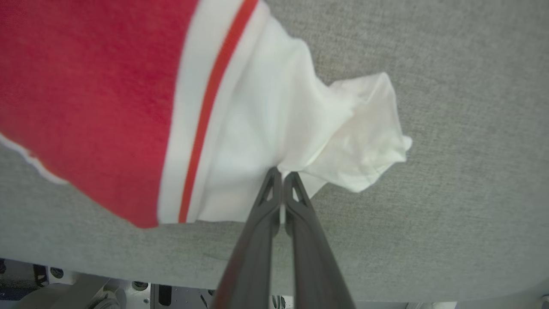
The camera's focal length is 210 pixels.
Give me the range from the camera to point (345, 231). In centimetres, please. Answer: ~11.5cm
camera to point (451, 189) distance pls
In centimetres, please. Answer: ~11.0cm
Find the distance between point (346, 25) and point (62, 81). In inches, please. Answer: ~4.6in
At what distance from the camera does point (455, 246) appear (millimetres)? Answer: ~125mm
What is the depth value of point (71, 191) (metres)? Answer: ~0.099m
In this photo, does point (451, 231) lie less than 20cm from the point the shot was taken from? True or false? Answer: True
